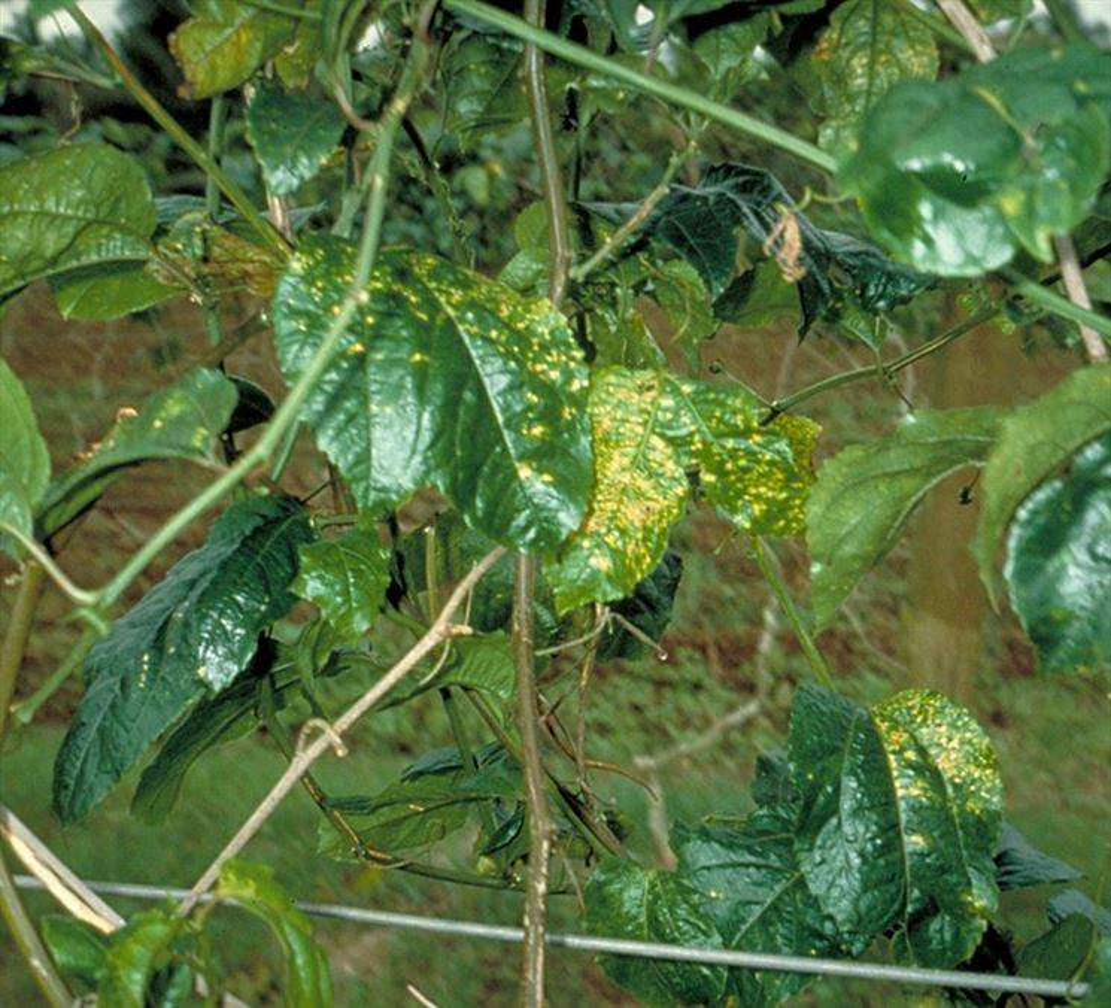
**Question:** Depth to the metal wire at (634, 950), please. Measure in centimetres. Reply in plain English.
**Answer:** Close to 81 cm.

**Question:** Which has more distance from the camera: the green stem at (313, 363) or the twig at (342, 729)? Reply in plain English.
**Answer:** The twig is further.

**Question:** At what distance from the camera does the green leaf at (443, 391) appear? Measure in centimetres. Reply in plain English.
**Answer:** Roughly 71 cm.

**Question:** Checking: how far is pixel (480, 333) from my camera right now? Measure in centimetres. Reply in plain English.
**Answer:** 72 cm from the camera.

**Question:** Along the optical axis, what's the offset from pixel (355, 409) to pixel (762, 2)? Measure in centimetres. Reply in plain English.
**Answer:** Something like 11 cm.

